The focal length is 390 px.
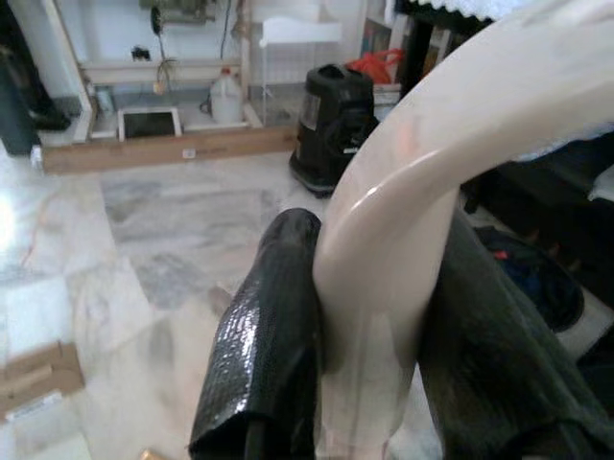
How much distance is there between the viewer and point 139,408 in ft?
2.630

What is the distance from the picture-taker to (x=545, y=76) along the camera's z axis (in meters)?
0.066

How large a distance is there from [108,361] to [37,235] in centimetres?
56.7

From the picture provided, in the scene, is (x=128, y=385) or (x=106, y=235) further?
(x=106, y=235)

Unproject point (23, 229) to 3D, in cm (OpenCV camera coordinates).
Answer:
(-89.4, 1.7, 120.6)

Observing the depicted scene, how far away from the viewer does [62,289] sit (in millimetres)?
1028

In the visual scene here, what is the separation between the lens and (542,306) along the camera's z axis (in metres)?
0.801

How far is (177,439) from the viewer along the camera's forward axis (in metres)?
0.762

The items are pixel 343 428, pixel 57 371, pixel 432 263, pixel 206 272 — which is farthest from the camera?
pixel 206 272

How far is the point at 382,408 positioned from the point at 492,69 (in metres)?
0.078

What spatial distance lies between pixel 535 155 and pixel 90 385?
1.086 meters

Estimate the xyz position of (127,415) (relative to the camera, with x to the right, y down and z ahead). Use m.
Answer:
(-0.373, 0.395, 0.790)

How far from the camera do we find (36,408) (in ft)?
2.572

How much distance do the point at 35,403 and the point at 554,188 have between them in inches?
45.80

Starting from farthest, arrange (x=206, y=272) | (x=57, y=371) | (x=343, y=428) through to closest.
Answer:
1. (x=206, y=272)
2. (x=57, y=371)
3. (x=343, y=428)

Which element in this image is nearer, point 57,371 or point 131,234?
point 57,371

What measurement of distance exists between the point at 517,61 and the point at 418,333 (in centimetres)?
5.3

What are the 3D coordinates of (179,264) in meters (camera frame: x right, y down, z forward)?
(-0.375, 0.119, 1.129)

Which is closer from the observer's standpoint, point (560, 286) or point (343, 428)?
point (343, 428)

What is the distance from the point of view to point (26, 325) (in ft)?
3.067

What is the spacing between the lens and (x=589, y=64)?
2.48 inches

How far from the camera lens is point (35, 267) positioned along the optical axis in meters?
1.082

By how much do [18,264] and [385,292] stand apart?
52.15 inches
